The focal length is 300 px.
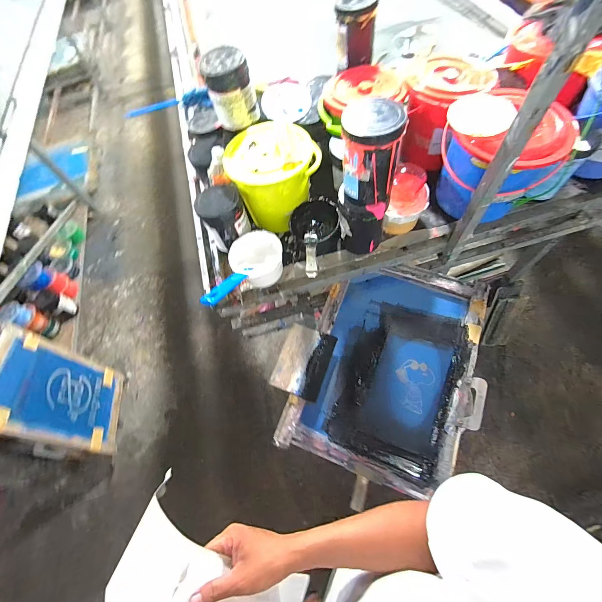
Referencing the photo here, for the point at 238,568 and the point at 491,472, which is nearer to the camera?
the point at 238,568

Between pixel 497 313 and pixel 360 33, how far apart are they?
1.211 m

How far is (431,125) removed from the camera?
2.561ft

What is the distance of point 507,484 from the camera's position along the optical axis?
124.6 cm

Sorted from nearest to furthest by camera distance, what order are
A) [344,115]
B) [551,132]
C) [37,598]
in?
[344,115]
[551,132]
[37,598]

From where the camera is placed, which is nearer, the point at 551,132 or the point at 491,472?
the point at 551,132

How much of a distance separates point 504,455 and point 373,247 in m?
1.135

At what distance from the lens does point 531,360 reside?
1.461 metres

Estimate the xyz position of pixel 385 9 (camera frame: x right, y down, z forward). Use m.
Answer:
(0.446, -1.535, 1.581)

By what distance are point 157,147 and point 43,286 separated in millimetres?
1484

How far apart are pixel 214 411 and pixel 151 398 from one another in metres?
0.358

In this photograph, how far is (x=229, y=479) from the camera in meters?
1.346

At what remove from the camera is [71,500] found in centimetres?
137.3

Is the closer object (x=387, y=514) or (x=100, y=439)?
(x=387, y=514)

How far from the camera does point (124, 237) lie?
2.118 m

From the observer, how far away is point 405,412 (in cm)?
74.7

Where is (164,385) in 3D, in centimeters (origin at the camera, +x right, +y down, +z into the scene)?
(-72.3, 44.6, 159.0)

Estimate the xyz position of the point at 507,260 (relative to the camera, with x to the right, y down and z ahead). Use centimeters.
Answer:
(107.2, -21.0, 155.7)

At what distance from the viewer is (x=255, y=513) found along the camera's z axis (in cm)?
126.3

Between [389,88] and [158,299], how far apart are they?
161.5 cm

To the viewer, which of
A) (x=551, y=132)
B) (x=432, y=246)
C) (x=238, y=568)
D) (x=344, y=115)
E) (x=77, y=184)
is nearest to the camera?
(x=238, y=568)

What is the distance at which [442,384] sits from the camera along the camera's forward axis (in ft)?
2.477

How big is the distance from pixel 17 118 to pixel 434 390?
6.360ft
